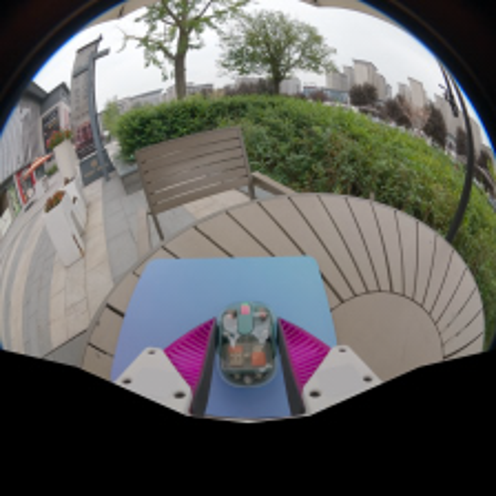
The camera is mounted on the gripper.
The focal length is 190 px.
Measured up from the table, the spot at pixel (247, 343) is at 5.2 cm.
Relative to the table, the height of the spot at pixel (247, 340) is 5.2 cm.
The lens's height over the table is 21.4 cm.
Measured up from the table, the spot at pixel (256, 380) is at 3.4 cm.
